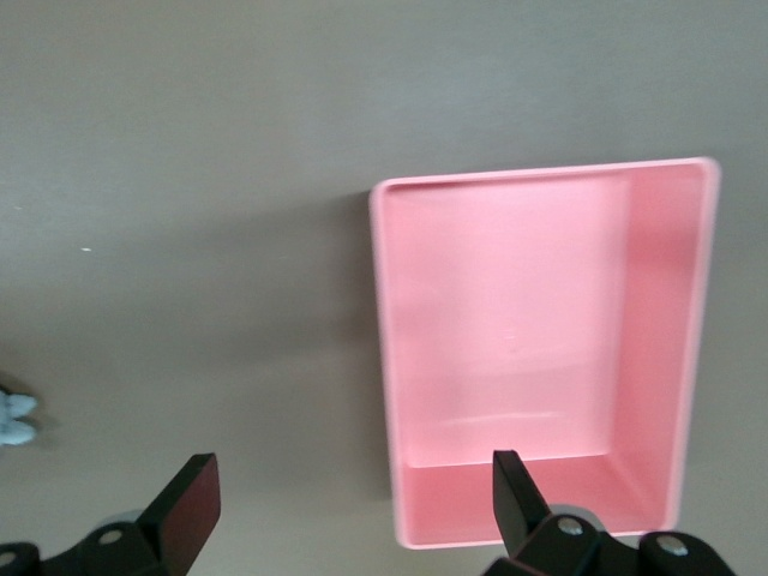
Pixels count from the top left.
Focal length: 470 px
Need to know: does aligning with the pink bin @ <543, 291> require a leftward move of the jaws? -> nope
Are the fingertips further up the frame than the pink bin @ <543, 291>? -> nope
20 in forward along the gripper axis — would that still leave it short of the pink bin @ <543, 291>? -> nope
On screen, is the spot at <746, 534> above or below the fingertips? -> below
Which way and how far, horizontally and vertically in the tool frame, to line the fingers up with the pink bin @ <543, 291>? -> right by 6.4 in, then up by 1.0 in
